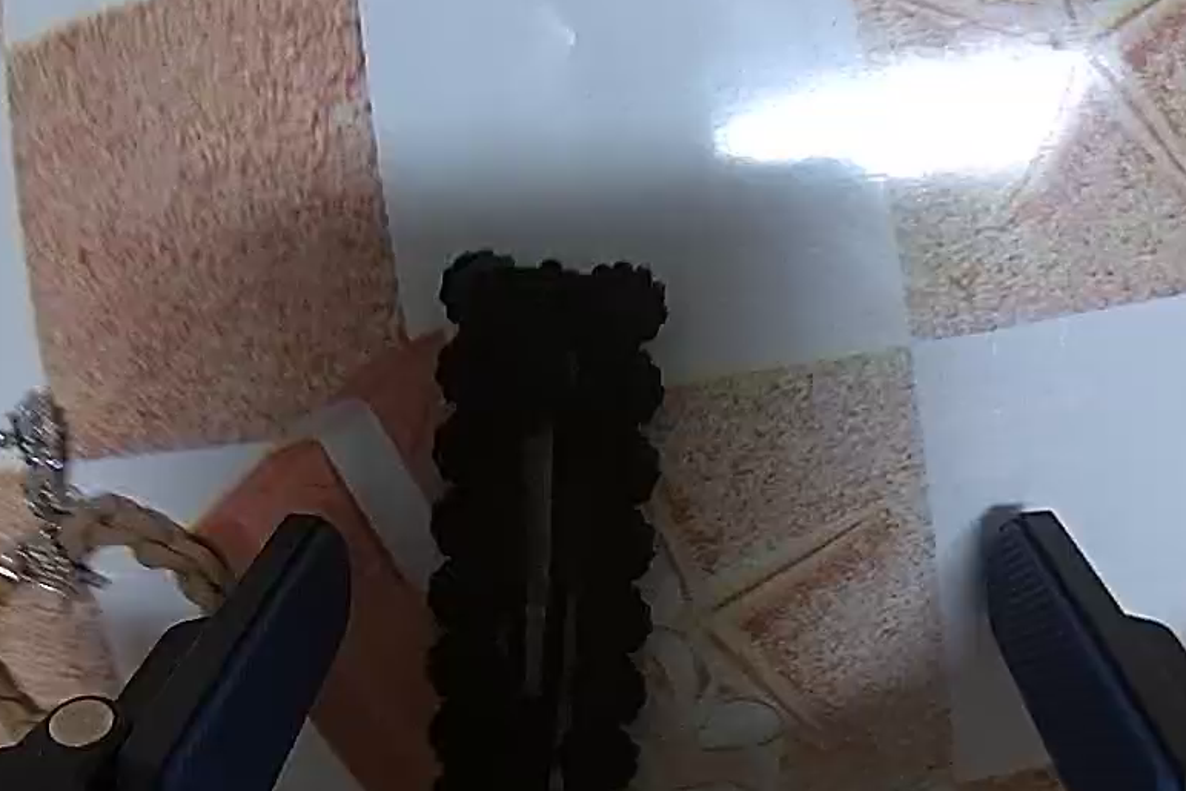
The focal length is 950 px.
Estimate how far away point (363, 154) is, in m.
0.12
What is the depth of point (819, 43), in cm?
11.7
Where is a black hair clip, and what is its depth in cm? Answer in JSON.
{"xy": [549, 378], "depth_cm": 11.3}
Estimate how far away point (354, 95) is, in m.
0.12
